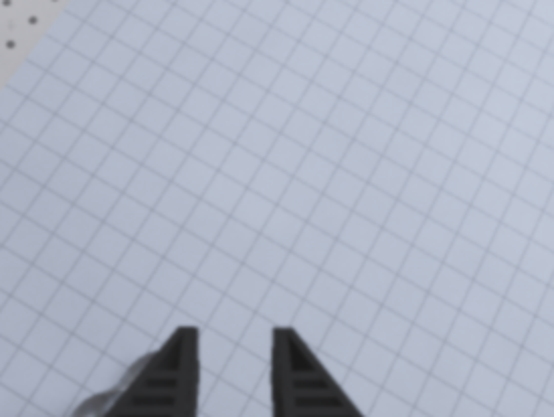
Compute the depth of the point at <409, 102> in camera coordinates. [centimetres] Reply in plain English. From where the picture was taken, the point at <409, 102> is about 19.9 cm away.
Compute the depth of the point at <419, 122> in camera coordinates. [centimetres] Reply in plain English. From where the picture was taken, the point at <419, 122> is about 19.8 cm away.
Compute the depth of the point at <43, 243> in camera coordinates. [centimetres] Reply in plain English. From where the picture was taken, the point at <43, 243> is about 17.6 cm away.
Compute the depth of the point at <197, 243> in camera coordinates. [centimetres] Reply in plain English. From where the picture was taken, the point at <197, 243> is about 18.1 cm away.
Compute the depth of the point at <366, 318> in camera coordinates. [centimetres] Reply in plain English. From where the picture was taken, the point at <366, 318> is about 18.2 cm away.
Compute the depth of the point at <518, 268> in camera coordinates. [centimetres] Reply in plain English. From where the picture was taken, the point at <518, 268> is about 19.1 cm away.
